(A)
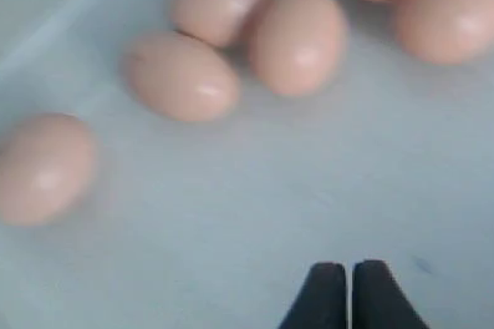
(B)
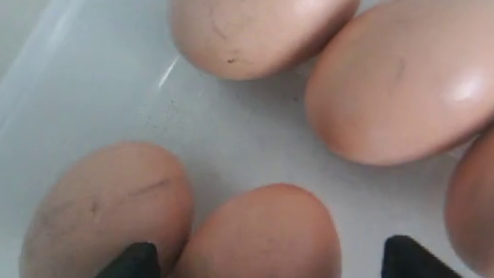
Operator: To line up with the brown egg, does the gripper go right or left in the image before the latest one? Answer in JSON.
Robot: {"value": "left"}
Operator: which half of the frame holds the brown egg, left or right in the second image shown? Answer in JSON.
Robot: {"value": "right"}
